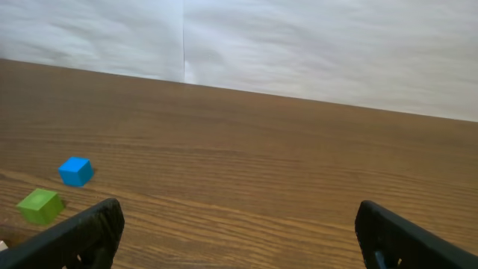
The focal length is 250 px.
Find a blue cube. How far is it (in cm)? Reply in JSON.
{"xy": [75, 171], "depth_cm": 31.2}
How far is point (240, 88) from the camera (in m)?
0.635
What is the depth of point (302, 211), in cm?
31.8
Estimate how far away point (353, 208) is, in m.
0.329
